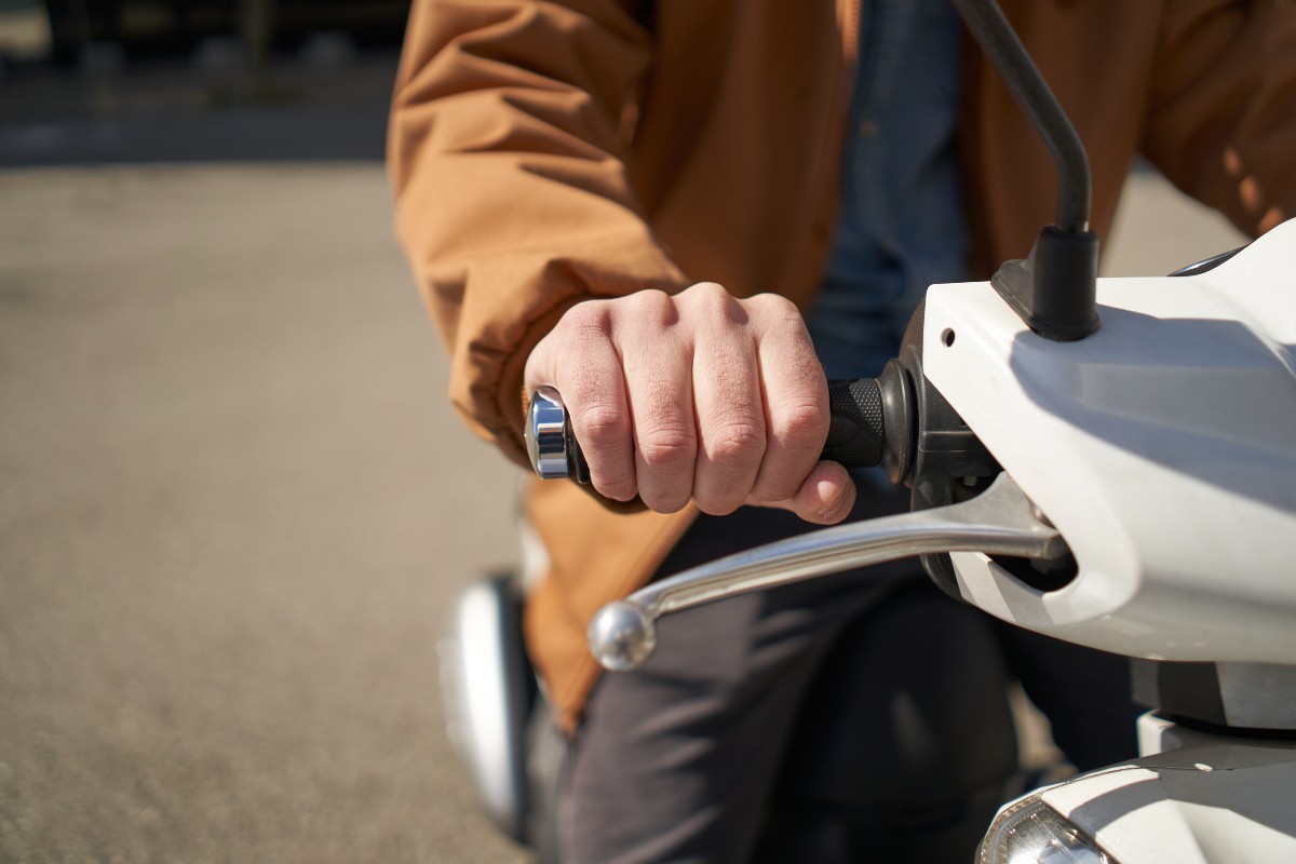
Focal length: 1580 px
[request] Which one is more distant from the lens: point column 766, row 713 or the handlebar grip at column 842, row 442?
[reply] point column 766, row 713
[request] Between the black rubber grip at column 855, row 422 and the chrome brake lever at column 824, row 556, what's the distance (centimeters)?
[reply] 8.3 centimetres
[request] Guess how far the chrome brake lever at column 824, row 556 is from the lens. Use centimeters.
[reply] 51.6 centimetres
